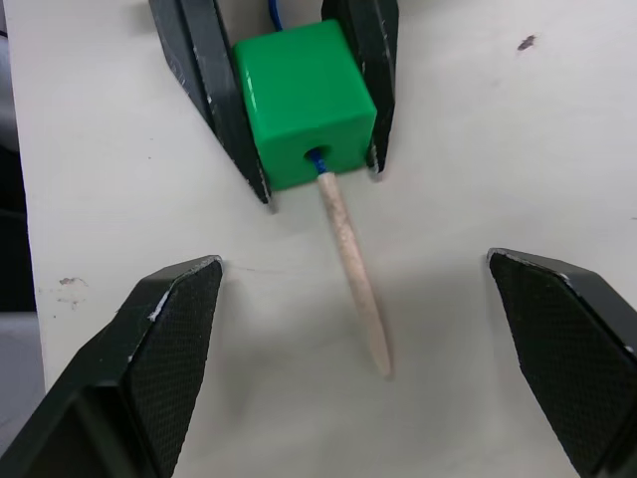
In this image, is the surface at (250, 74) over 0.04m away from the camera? yes
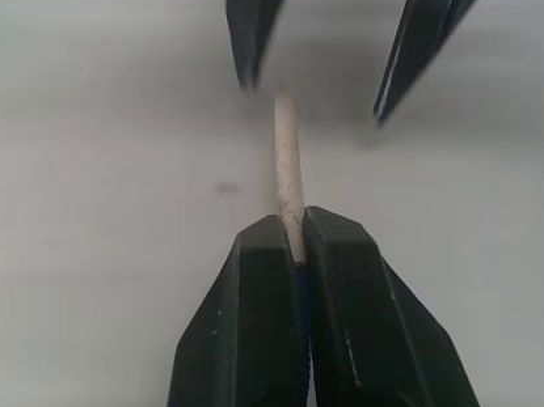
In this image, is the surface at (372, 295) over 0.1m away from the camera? no
